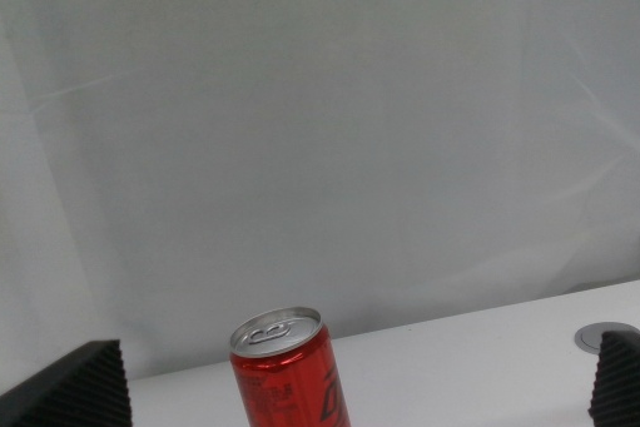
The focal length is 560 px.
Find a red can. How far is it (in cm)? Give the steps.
Pixel: (291, 387)
Edge pixels: (241, 397), (339, 374)
Span in pixels = √((339 - 241)² + (397 - 374)²) = 101 px
Real span ≈ 5.5 cm
Distance from the camera = focal length × real span / span in pixels = 560 × 5.5 / 101 = 30.5 cm
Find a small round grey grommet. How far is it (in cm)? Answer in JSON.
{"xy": [590, 336], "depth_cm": 52.2}
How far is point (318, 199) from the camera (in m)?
0.594
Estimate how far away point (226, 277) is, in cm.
61.3
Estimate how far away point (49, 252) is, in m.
0.590
